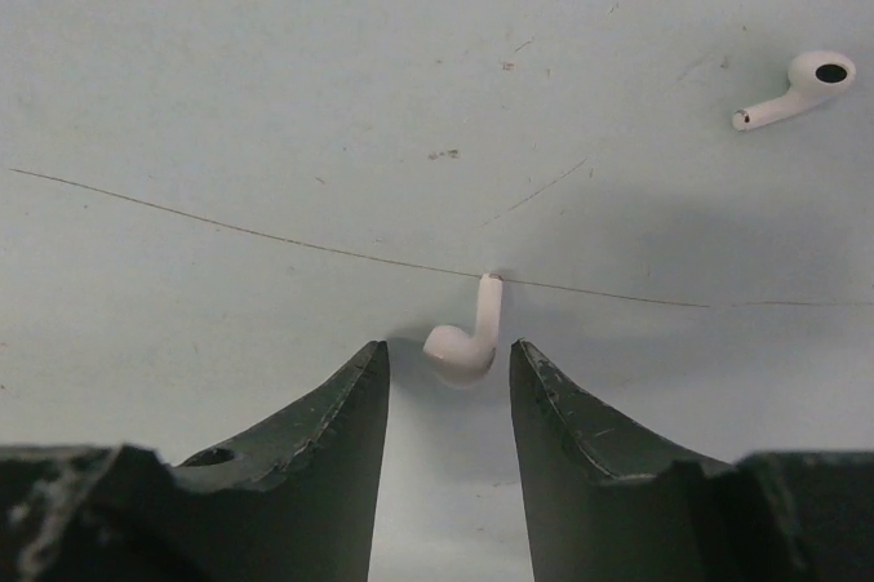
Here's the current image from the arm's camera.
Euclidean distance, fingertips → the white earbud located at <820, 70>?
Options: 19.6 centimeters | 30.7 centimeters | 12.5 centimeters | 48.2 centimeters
12.5 centimeters
